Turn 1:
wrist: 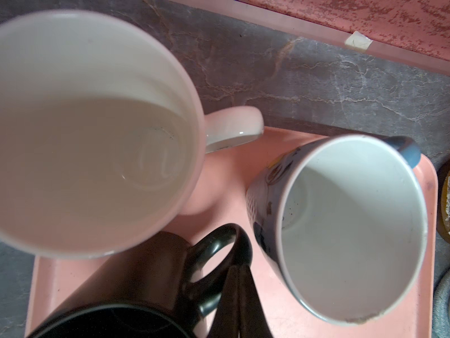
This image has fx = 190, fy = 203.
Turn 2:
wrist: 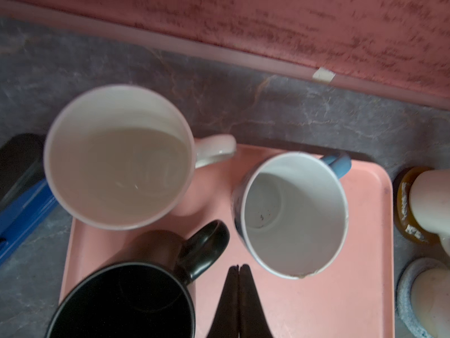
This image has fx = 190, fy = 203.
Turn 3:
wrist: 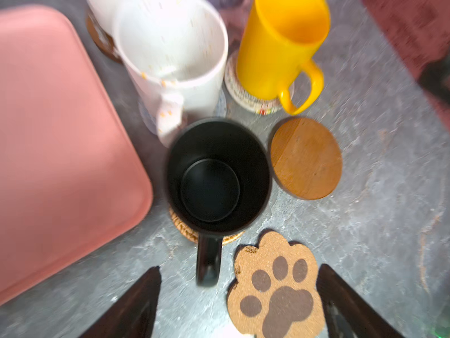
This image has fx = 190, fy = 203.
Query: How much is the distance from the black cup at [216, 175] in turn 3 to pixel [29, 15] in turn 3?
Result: 281 mm
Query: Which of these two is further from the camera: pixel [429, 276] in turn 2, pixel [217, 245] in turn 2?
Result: pixel [429, 276] in turn 2
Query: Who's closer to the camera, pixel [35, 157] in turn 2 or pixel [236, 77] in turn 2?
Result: pixel [35, 157] in turn 2
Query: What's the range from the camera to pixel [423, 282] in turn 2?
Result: 234 mm
